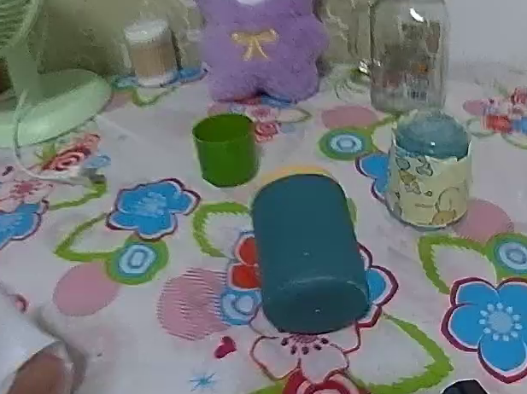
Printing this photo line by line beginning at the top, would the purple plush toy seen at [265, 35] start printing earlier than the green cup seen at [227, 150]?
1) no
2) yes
2

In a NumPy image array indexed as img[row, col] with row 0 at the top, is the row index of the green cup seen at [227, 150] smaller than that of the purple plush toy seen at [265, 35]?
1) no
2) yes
1

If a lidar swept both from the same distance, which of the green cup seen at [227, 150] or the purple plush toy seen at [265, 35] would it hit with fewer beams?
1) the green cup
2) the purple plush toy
1

